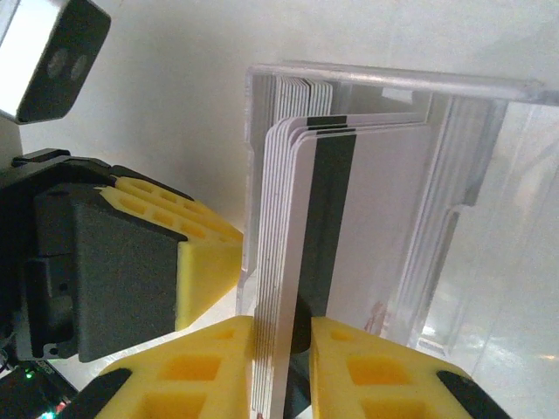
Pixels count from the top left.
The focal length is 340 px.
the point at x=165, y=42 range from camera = 167 mm.
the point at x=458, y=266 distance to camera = 128 mm.
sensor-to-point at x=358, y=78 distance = 121 mm.
